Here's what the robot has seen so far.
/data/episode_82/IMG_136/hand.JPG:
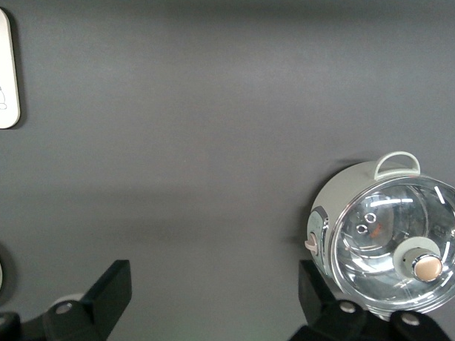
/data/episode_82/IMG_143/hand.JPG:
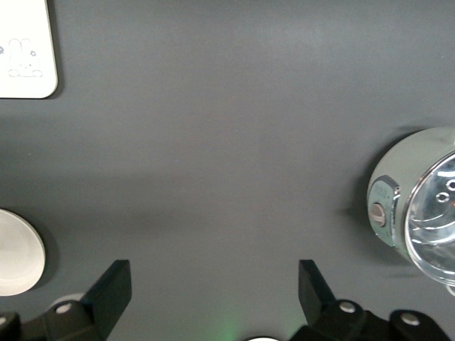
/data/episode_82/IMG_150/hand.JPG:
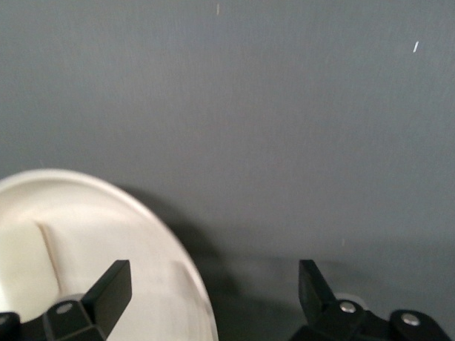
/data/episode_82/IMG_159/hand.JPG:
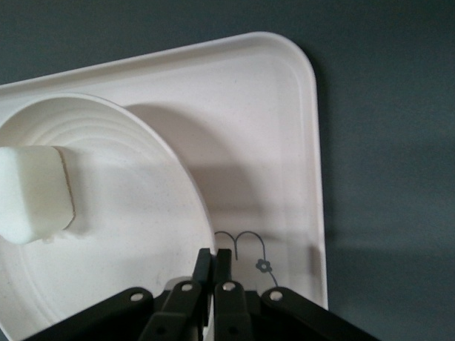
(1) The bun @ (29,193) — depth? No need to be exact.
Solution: 18 centimetres
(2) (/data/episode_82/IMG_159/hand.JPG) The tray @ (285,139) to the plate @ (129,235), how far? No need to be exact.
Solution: 13 centimetres
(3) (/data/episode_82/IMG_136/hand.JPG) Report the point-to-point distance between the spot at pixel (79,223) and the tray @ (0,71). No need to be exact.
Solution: 32 centimetres
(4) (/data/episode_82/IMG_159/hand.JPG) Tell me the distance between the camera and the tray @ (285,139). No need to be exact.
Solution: 17 centimetres
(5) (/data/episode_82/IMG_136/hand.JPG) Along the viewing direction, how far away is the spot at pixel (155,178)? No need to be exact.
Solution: 57 centimetres
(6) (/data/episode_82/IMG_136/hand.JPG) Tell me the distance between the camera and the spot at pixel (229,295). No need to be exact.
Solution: 62 centimetres
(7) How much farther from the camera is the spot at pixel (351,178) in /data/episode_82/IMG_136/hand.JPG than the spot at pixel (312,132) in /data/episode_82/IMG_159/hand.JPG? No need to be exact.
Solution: 32 centimetres
